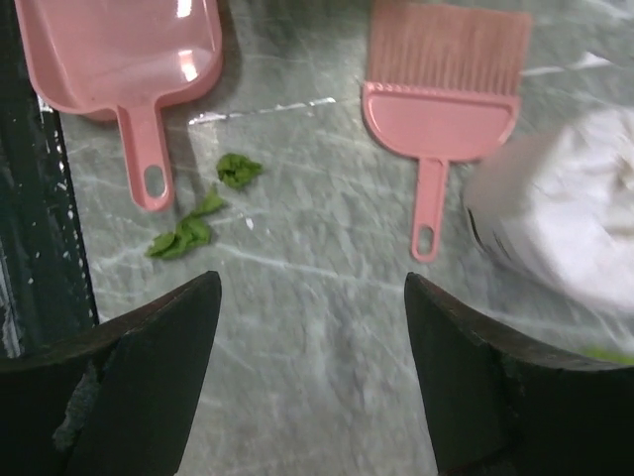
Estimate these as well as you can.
Sweeping the pink dustpan near (109,59) farther from the pink brush near (441,99): fingers go on which side of the pink dustpan near (109,59), right or left, in the camera view? Answer: Right.
After img = np.fliplr(img), which side of the pink brush near (441,99) is the pink dustpan near (109,59) on, left or right? Answer: Right.
